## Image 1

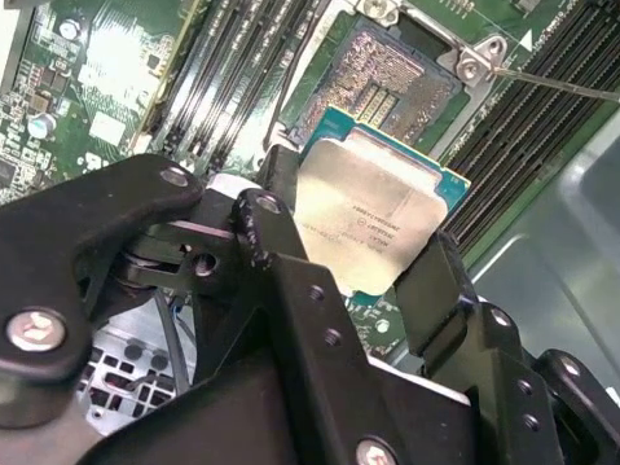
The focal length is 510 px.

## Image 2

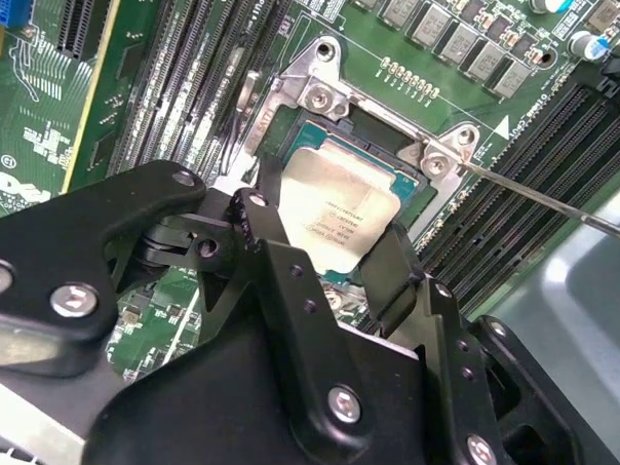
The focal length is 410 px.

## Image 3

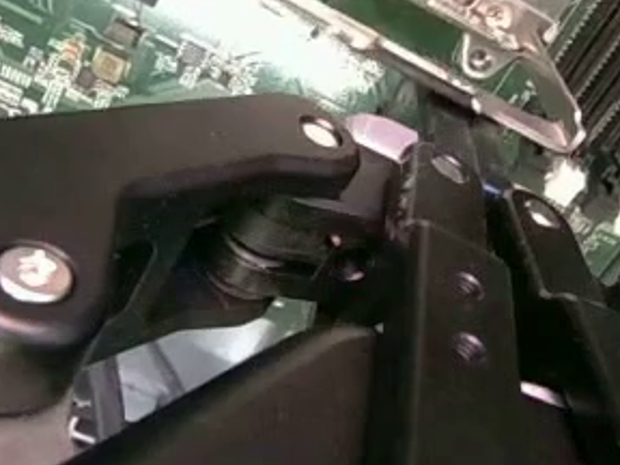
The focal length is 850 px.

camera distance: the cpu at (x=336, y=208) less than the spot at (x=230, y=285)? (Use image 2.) no
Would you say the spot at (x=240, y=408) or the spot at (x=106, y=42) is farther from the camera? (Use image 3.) I'd go with the spot at (x=106, y=42).
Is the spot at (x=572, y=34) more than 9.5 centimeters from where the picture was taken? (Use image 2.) yes
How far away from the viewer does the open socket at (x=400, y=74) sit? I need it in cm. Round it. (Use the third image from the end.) Its depth is about 21 centimeters.
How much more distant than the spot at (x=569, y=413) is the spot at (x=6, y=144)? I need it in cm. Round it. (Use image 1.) Around 13 centimeters deeper.
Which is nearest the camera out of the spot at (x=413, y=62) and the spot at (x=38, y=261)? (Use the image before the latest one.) Closer: the spot at (x=38, y=261)
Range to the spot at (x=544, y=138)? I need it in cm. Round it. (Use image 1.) 23 centimeters from the camera.
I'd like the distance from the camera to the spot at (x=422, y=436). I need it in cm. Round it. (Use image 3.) It's roughly 7 centimeters from the lens.
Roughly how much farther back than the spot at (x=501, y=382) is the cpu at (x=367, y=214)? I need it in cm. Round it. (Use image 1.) 5 centimeters farther.
